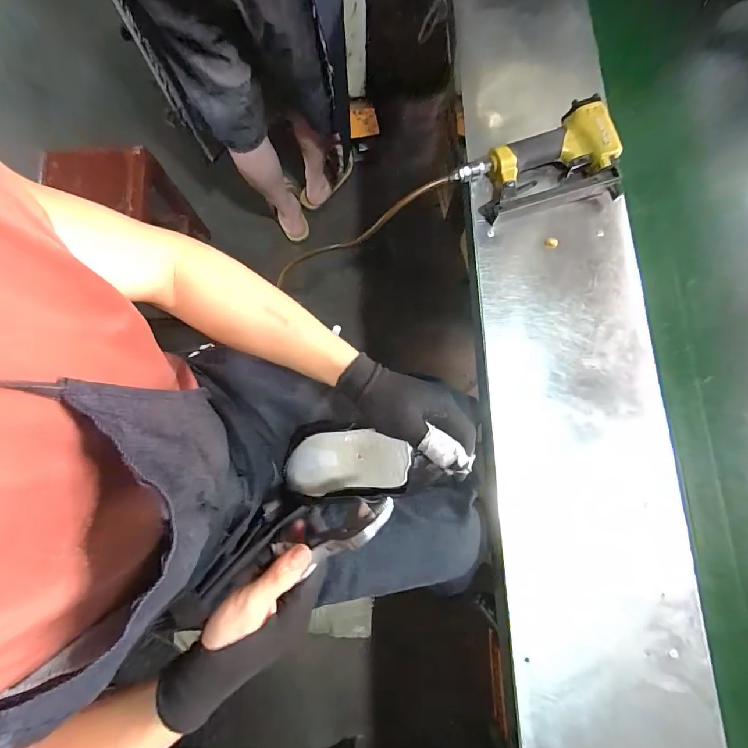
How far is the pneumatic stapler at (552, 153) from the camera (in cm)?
52.8
